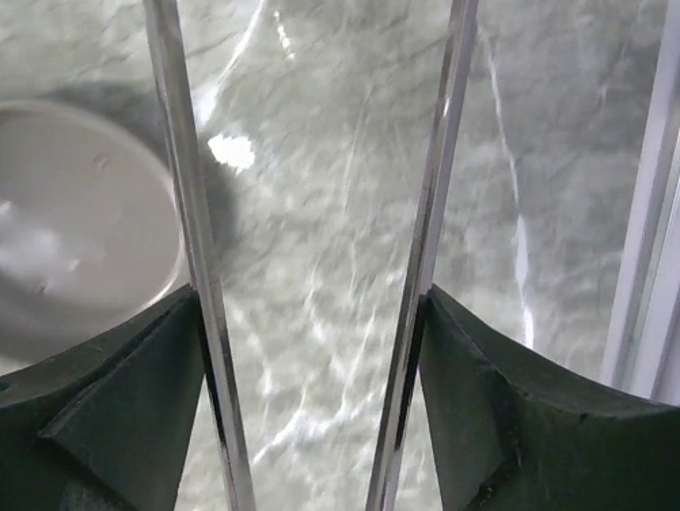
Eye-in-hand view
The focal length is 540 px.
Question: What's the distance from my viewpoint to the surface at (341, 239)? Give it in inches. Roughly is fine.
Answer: about 9 inches

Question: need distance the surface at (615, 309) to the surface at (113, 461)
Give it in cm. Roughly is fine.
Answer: about 20 centimetres

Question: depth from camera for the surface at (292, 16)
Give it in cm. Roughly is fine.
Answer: about 17 centimetres

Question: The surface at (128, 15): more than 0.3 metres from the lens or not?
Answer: no

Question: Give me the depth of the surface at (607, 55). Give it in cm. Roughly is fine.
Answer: about 17 centimetres

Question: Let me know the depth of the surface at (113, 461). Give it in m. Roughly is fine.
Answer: about 0.08 metres

